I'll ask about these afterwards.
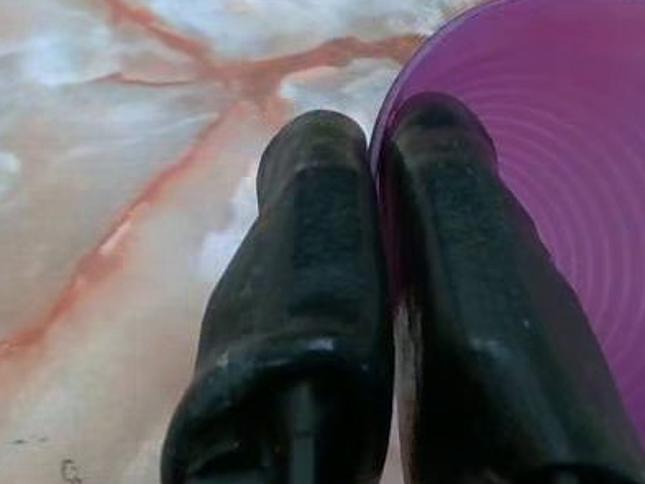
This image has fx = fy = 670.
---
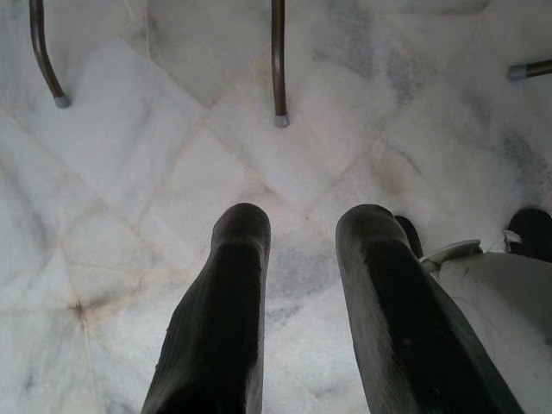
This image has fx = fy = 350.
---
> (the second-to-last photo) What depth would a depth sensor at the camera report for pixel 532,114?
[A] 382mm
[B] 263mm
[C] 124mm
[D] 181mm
C
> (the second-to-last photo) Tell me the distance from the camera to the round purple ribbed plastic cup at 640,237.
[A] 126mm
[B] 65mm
A
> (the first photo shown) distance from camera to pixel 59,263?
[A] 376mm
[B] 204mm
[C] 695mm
B
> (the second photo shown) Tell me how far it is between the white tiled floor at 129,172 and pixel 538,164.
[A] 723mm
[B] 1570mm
A
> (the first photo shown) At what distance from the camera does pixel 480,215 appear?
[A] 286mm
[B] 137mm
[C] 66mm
C
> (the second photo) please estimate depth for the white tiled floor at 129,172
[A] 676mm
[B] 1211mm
A
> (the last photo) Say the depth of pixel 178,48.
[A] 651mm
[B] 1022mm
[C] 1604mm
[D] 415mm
A
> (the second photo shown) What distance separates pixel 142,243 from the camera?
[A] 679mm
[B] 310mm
A
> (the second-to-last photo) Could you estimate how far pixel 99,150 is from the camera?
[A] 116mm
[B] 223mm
B
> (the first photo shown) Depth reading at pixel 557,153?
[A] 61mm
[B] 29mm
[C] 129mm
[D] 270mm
C
